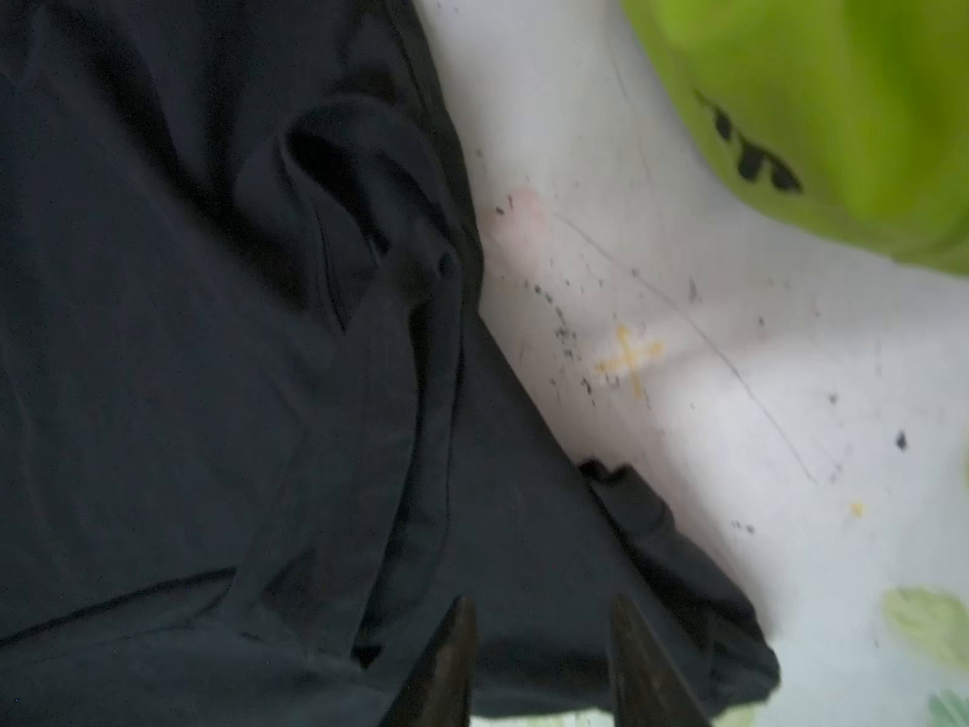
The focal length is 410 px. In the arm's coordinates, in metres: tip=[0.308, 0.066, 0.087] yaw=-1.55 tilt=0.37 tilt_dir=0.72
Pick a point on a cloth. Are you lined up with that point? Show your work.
Cloth: pixel (267, 460)
Spot straight below the gripper: (582, 481)
Gap right in the picture: about -0.149 m
Gap up in the picture: about -0.003 m
Picture right, in the arm's axes = (cos(yaw), sin(yaw)) = (cos(-1.55), sin(-1.55)) = (0.021, -1.000)
Picture up, in the arm's axes = (-sin(yaw), cos(yaw)) = (1.000, 0.021)
Move = gap right * picture right + gap up * picture up = -0.149 * (0.021, -1.000) + (-0.003) * (1.000, 0.021) = (-0.006, 0.149) m
Target = tip + move = (0.308, 0.066) + (-0.006, 0.149) = (0.302, 0.215) m
Length of the move = sqrt((-0.006)^2 + 0.149^2) = 0.149 m
Lined up (within 0.02 m)? 0.149 >= 0.02, so no
